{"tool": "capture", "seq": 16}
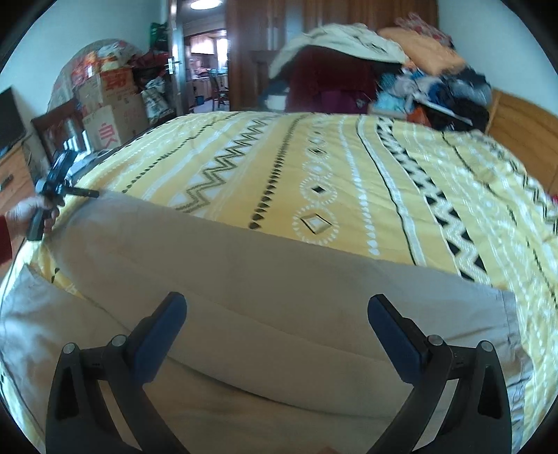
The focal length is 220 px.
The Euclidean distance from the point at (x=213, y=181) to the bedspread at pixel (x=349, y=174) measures 26.6 centimetres.
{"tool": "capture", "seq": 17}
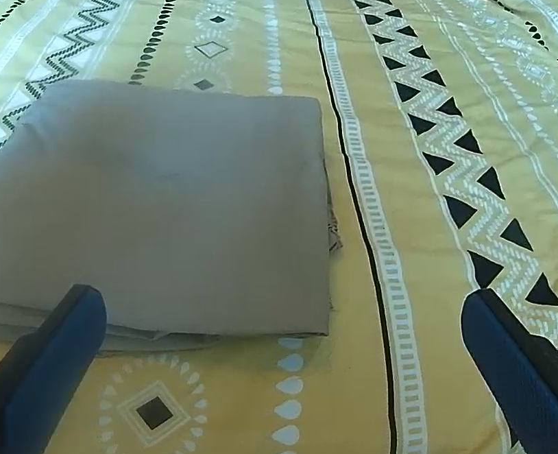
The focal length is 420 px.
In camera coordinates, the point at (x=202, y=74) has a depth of 53.6 centimetres.
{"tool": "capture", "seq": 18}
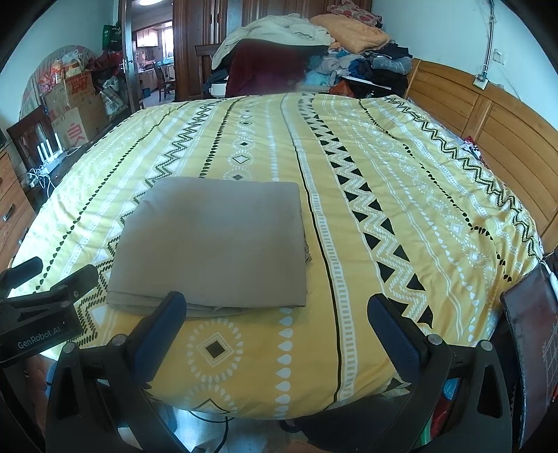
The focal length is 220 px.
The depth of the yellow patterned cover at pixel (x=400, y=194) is 52.6 centimetres.
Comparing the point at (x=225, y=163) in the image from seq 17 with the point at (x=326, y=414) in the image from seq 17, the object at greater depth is the point at (x=225, y=163) in the image from seq 17.
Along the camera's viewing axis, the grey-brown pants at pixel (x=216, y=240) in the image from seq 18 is 32.2 centimetres out.
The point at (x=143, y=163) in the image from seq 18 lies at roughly 55.5 centimetres from the camera.
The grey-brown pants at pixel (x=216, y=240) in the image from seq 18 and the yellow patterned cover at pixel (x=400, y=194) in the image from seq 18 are 49.9 centimetres apart.
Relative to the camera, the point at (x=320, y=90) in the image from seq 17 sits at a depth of 54.0 centimetres.
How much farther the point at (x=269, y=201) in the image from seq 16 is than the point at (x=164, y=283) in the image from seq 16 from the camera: 11.5 centimetres.
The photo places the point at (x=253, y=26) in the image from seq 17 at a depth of 63.8 centimetres.
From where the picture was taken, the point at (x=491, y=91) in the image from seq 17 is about 57.1 centimetres away.
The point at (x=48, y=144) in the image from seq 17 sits 36.3 centimetres from the camera.
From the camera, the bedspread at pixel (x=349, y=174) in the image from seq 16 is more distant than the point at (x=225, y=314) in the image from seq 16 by 21.6 centimetres.
